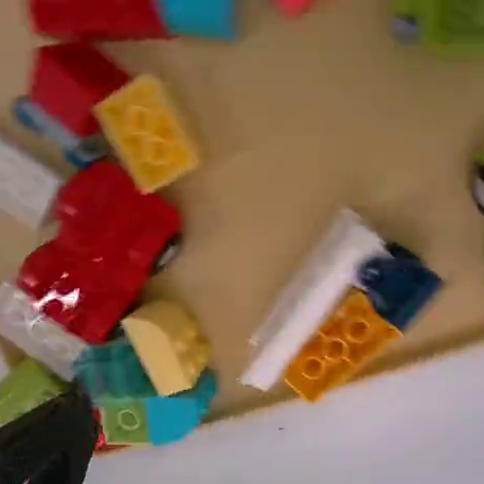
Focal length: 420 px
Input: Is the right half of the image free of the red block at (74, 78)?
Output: Yes
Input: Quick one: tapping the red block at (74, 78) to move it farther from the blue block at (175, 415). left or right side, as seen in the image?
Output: Right
